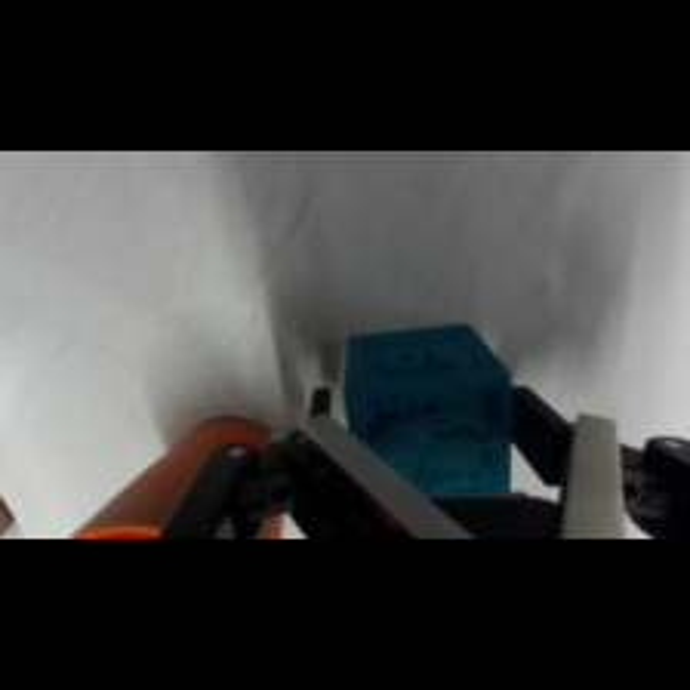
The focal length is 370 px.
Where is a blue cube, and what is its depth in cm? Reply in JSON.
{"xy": [435, 405], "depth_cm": 12.3}
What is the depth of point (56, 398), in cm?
18.3
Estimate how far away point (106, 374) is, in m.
0.177
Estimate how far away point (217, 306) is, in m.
0.164
